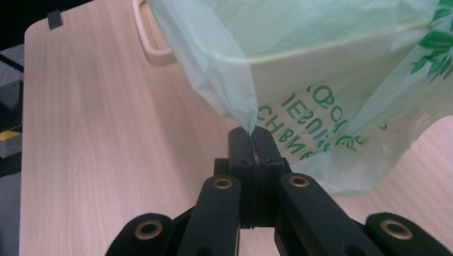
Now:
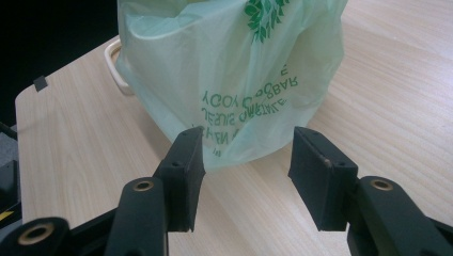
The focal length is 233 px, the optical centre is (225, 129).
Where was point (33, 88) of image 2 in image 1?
[46, 23]
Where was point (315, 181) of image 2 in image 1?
on the gripper
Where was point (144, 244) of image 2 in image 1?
on the gripper
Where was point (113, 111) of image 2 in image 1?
[134, 79]
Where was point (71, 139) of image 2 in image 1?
[82, 101]
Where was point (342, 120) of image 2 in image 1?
[406, 170]
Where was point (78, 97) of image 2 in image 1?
[96, 50]
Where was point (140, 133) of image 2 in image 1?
[161, 117]
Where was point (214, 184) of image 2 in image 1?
hidden
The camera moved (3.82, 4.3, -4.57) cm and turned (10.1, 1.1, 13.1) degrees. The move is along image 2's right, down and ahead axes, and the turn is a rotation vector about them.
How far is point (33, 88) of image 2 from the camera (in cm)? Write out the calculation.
Same point in image 1: (46, 23)
Lens distortion: small
With the camera's turn undone = (46, 23) rotated by (-10.1, -1.1, -13.1) degrees = (33, 109)
Parallax in y = 109 - 88 = 21 px
Pixels from centre = 109 - 129 = -20 px
Depth = (focal length * move down - pixels from centre * move ahead) / parallax = (233 * 4.3 - (-20) * (-4.57)) / 21 = (1001.9 - 91.4) / 21 = 910.5 / 21 = 43.4 cm
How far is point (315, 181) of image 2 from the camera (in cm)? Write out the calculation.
Same point in image 1: it moves with the camera, so can't triangulate
Estimated depth ~ 8.3 cm
